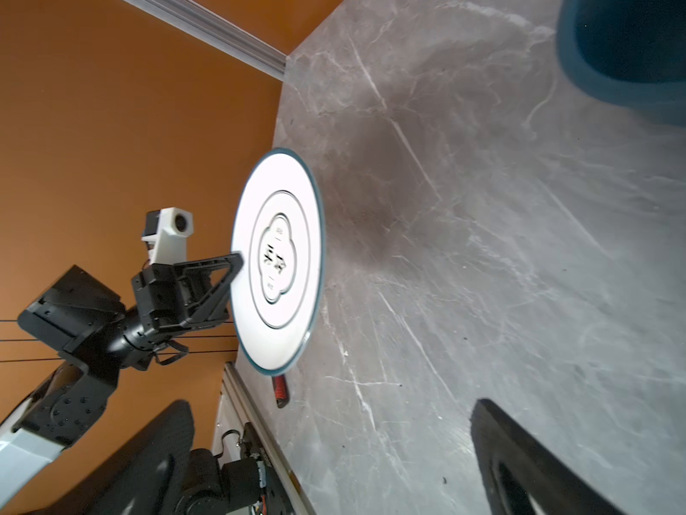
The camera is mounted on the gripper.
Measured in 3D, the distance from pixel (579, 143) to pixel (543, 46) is 3.2 inches.
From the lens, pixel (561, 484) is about 2.5 inches away.
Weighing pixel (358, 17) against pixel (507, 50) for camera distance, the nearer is pixel (507, 50).
